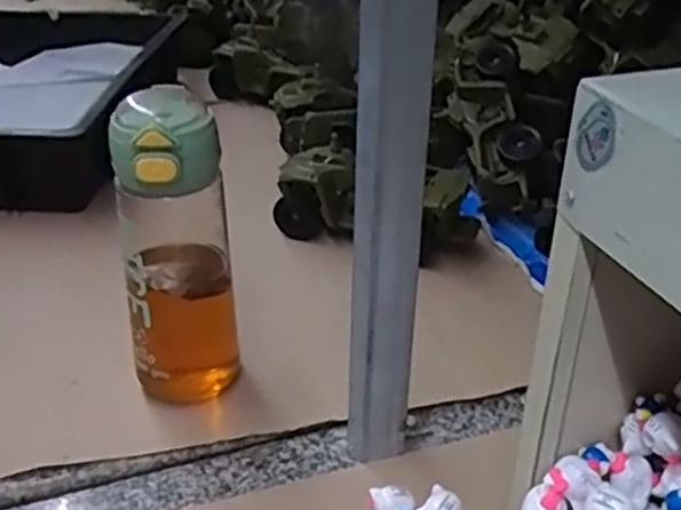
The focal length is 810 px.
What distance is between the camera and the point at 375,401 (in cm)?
52.1

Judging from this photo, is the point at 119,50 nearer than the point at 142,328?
No

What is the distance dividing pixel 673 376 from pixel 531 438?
0.08 metres

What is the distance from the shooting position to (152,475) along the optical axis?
530 millimetres

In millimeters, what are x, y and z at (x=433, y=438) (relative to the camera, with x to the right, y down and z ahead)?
(64, 128, 565)

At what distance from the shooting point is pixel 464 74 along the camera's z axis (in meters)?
0.90

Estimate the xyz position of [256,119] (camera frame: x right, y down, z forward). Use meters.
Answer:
(-0.118, -0.191, 1.150)

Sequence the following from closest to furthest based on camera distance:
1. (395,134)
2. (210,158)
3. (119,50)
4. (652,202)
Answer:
1. (652,202)
2. (395,134)
3. (210,158)
4. (119,50)

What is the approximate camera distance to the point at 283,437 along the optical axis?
0.56 meters

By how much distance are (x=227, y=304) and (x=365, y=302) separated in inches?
5.11

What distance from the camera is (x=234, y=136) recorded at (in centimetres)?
115.7

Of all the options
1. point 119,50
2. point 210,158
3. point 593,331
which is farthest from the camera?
point 119,50

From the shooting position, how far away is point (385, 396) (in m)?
0.52

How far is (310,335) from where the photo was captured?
870 millimetres

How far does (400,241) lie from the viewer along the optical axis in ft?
1.54

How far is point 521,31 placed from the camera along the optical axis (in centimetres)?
95.8

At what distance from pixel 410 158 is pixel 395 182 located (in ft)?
0.05

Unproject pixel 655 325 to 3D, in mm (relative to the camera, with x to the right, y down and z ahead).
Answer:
(157, 35, 404)

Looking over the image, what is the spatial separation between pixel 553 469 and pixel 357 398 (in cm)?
14.8

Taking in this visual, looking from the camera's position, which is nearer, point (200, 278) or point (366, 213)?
point (366, 213)

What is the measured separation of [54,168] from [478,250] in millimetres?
444

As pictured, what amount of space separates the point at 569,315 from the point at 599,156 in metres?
0.09
